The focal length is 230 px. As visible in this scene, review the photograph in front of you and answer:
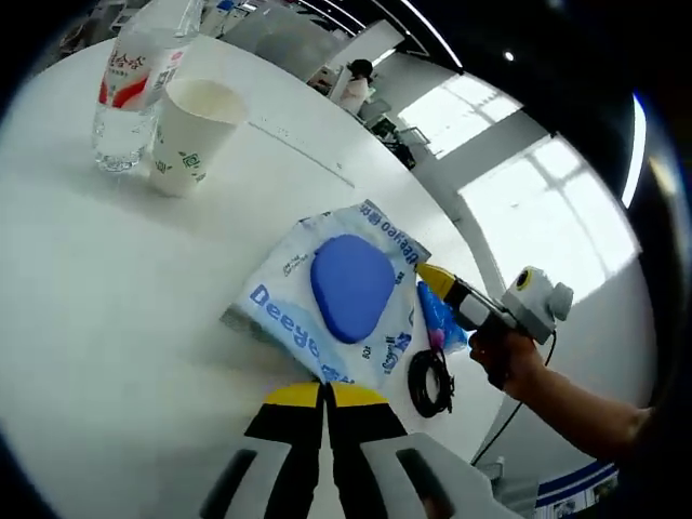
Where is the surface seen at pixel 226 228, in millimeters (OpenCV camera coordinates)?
(-92, -35, 170)

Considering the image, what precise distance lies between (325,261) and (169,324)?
4.58 inches

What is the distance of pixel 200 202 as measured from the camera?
0.16m

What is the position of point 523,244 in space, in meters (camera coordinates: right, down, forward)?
(1.759, -0.250, 1.620)

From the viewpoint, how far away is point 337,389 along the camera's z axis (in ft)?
0.29

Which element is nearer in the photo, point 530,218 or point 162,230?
point 162,230

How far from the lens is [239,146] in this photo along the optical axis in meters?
0.22

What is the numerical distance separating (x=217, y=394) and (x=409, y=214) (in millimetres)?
458

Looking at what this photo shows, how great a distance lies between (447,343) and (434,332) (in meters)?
0.04

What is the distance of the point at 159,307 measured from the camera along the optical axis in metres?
0.11

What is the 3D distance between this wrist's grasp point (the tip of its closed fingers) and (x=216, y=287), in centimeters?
9.5

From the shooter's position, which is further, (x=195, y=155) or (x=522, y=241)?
(x=522, y=241)

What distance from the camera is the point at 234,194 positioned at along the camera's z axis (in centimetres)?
18.9

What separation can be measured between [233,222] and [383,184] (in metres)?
0.35

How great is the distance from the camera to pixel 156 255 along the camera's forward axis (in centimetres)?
12.2

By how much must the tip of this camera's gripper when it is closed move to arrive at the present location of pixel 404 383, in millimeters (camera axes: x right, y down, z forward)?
(79, 77, 106)

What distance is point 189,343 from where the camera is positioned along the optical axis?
0.386ft

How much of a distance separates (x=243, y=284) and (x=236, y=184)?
0.340 ft

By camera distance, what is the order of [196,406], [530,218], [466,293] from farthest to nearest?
[530,218] > [466,293] > [196,406]

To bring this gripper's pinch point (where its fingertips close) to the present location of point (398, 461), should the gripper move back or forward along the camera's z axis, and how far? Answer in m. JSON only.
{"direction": "back", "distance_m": 0.078}

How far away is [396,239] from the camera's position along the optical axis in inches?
9.14

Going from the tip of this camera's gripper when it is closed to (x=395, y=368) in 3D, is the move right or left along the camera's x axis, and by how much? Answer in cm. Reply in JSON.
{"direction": "right", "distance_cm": 6.6}

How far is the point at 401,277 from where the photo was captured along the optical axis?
0.726 feet

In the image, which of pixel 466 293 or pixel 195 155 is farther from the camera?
pixel 466 293

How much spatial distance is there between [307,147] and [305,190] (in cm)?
10.8

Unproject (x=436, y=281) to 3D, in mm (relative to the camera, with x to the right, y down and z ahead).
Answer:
(100, 10, 217)

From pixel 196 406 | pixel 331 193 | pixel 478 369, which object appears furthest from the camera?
pixel 478 369
